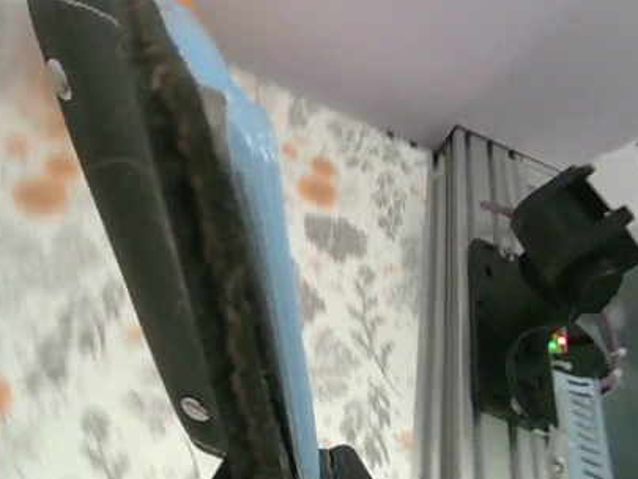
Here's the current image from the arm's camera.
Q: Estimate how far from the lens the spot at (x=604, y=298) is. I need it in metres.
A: Approx. 0.51 m
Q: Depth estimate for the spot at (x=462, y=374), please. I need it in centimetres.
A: Approx. 55 cm
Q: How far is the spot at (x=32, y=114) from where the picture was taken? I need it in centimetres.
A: Approx. 57 cm
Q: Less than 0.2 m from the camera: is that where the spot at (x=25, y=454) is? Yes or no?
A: No
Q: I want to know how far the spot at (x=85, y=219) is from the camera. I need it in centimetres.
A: Approx. 51 cm
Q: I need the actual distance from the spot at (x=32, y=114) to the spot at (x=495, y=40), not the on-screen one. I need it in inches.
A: Approx. 19 in
